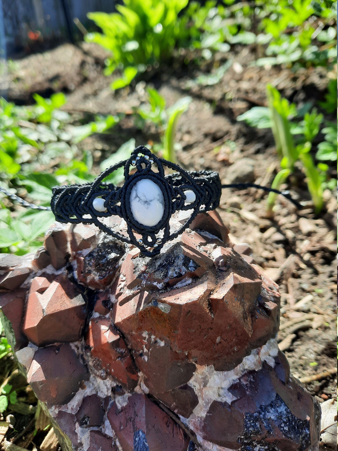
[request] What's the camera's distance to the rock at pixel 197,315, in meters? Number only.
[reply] 0.182
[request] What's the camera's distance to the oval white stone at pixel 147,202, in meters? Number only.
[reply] 0.192
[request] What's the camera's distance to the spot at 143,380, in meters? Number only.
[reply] 0.189
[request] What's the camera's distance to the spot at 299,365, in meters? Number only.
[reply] 0.230
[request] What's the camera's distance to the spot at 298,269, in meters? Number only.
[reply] 0.277
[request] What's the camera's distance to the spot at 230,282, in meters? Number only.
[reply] 0.185
